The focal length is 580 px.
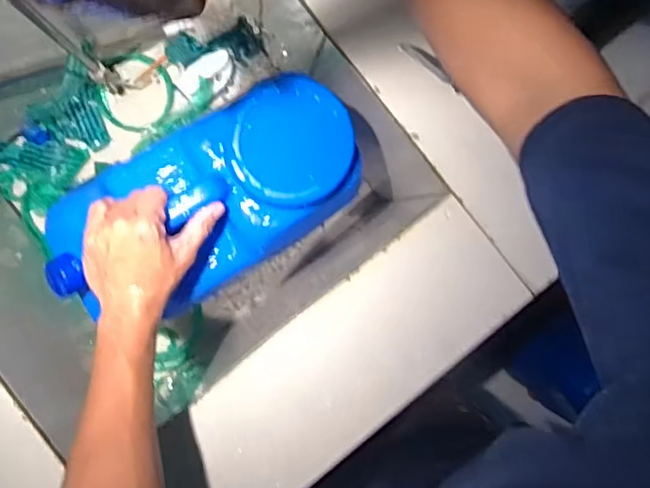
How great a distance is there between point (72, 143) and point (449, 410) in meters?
0.710

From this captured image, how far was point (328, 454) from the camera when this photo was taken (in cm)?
63.0

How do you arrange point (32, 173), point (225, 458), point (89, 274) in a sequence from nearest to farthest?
point (89, 274)
point (225, 458)
point (32, 173)

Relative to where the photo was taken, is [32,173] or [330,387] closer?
[330,387]

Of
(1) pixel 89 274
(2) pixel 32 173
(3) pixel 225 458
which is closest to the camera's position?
(1) pixel 89 274

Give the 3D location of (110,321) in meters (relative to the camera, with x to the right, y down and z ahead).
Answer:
(-0.187, 0.067, 0.501)

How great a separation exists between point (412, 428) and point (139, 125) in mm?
632

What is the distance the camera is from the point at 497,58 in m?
0.371

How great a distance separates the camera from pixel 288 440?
62.3 centimetres

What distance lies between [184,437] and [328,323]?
0.613 feet

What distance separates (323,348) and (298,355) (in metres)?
0.028

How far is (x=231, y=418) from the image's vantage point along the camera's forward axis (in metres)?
0.613

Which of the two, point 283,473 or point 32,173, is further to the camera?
point 32,173

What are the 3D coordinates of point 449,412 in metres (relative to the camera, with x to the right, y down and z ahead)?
(0.151, 0.205, 0.745)

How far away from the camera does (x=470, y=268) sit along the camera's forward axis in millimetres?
644

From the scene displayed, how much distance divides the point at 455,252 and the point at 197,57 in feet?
1.831

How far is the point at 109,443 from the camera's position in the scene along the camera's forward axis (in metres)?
0.432

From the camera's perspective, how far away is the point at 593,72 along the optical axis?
339mm

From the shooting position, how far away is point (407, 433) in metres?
0.722

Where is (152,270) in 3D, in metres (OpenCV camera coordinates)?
(-0.152, 0.023, 0.507)

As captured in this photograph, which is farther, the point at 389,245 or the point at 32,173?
the point at 32,173

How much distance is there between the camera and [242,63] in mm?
959

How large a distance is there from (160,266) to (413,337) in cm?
27.8
